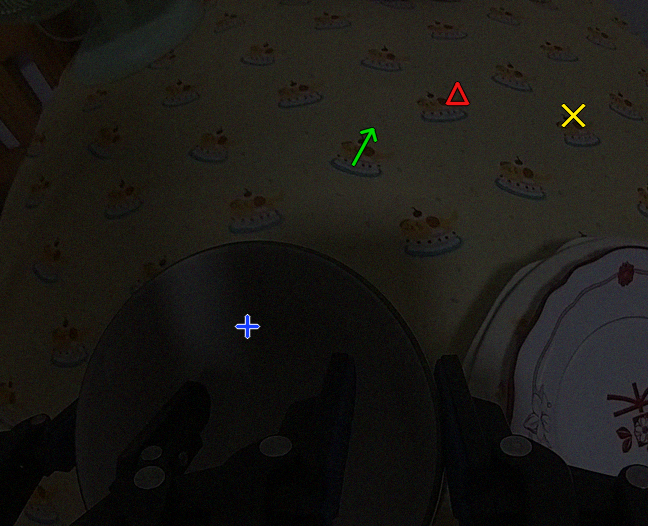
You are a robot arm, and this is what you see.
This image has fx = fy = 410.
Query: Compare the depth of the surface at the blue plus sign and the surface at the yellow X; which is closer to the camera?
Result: the surface at the blue plus sign
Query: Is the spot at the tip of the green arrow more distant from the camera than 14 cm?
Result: yes
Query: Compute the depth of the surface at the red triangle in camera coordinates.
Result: 30.4 cm
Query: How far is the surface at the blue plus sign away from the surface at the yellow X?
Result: 30.7 cm
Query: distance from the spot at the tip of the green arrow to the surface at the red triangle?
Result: 8.2 cm
